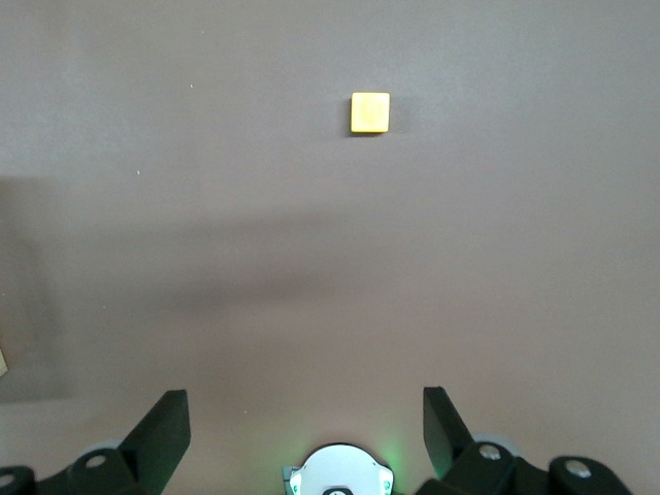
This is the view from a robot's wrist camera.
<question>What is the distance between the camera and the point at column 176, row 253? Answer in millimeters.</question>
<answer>636</answer>
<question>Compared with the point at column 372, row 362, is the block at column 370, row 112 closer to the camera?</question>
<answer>Yes.</answer>
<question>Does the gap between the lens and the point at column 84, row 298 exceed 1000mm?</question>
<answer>No.</answer>
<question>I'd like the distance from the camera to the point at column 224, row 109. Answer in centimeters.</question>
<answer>58</answer>
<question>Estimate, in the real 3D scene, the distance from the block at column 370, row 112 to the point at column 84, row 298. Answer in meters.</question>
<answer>0.55</answer>
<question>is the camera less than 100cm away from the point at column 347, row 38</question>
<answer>Yes.</answer>
